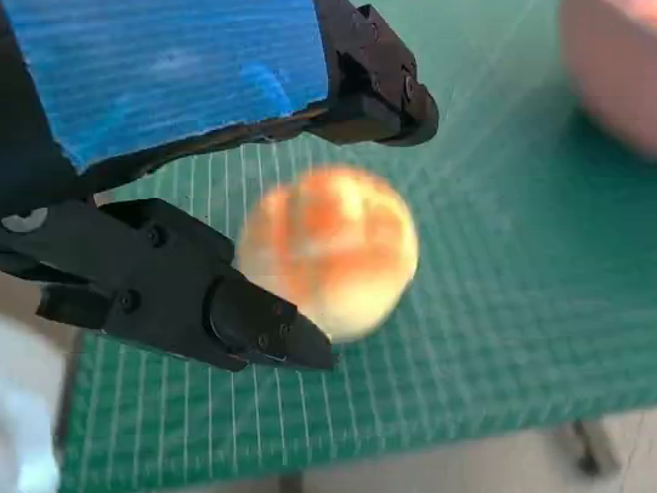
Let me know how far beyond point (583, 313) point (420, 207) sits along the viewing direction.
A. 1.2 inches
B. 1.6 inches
B

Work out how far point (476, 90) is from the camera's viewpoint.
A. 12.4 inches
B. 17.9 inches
A

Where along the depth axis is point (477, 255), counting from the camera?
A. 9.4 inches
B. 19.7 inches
A

